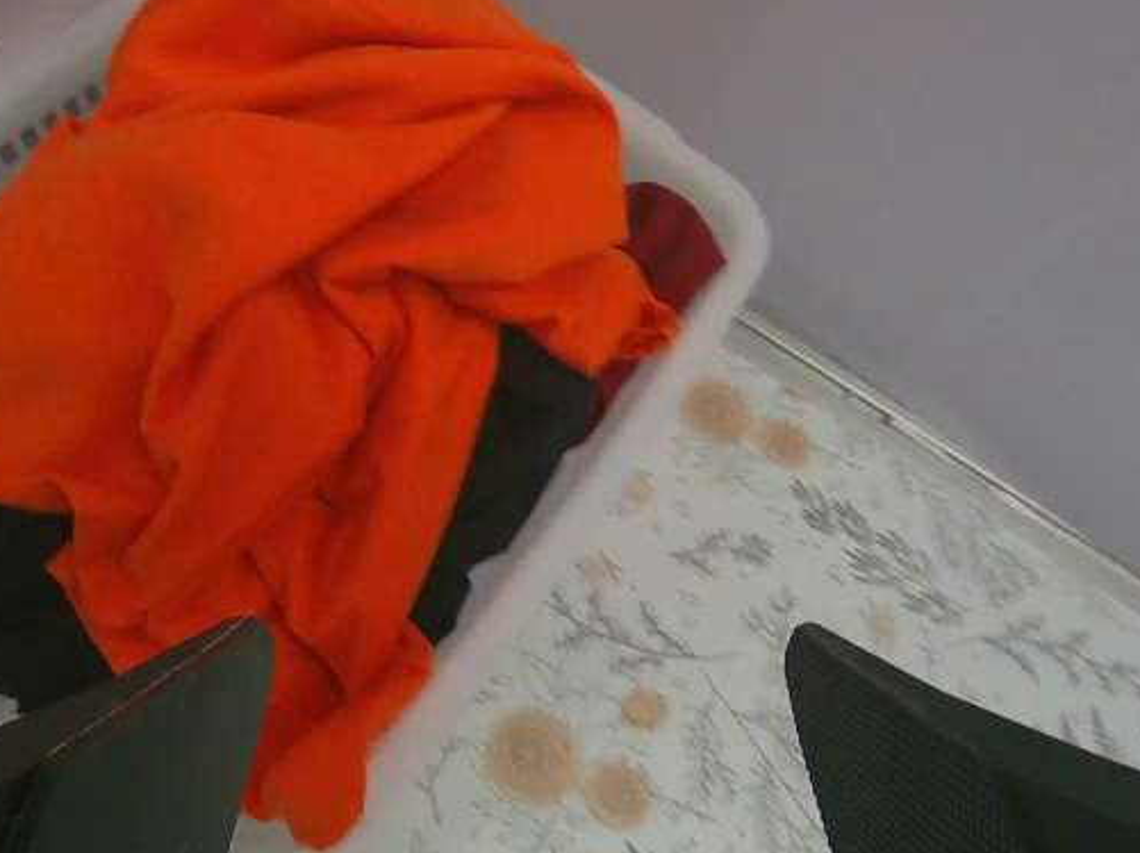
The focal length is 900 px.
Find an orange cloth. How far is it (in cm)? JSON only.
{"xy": [208, 340], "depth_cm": 24.1}
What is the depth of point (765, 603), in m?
0.424
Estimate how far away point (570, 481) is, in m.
0.314
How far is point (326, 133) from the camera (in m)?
0.250
